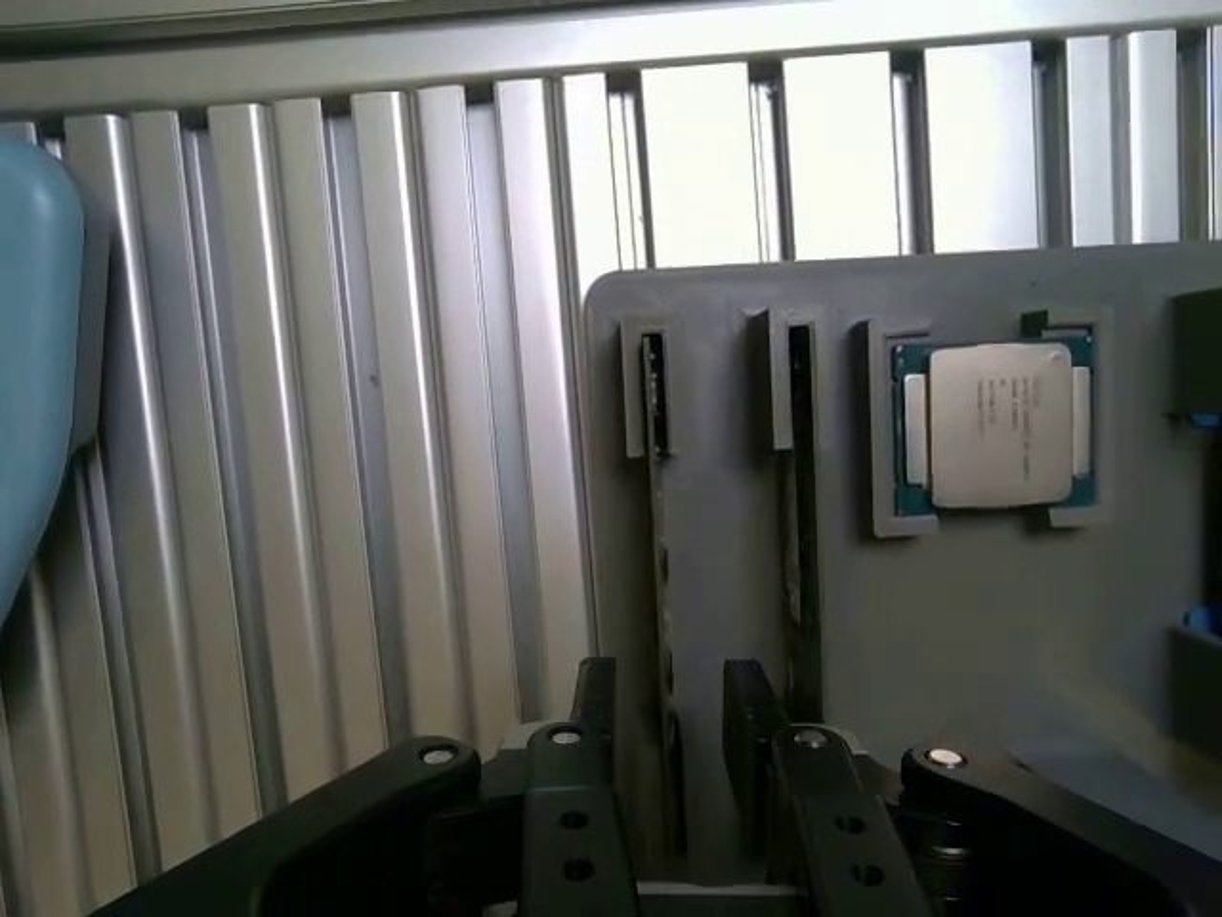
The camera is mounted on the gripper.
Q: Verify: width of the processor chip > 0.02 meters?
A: yes
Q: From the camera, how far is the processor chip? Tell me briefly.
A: About 0.194 meters from the camera.
